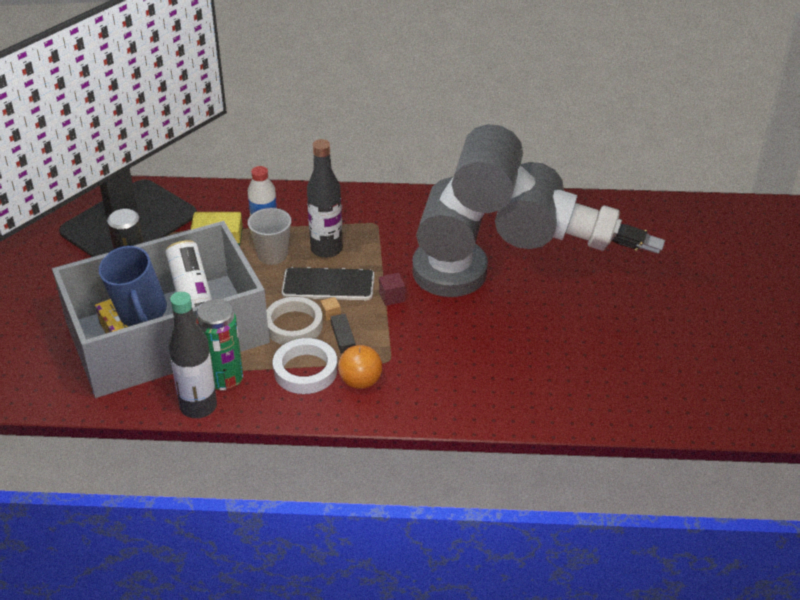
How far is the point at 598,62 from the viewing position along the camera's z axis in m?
4.28

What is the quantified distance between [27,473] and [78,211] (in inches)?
34.85

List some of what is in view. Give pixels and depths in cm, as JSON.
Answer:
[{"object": "cube", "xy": [330, 308], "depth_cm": 202.6}, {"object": "block", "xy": [391, 289], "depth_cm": 205.0}]

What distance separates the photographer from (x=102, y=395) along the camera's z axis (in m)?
1.91

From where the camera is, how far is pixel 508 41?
14.404 feet

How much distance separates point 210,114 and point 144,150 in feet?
0.54

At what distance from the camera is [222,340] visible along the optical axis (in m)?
1.84

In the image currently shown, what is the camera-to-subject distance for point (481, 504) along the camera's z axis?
279.7 centimetres

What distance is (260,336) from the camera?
1983 mm

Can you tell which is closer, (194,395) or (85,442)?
(194,395)

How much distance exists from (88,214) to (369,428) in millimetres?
760

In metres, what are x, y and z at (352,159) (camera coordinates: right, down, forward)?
(-0.154, -0.456, 3.832)

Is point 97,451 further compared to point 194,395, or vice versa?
point 97,451

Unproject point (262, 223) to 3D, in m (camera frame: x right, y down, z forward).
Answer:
(-0.251, -0.140, 2.156)

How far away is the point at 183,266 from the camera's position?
1928 millimetres

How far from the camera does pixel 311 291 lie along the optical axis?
2.09m

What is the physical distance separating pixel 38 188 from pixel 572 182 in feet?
6.84

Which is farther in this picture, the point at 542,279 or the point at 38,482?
the point at 38,482
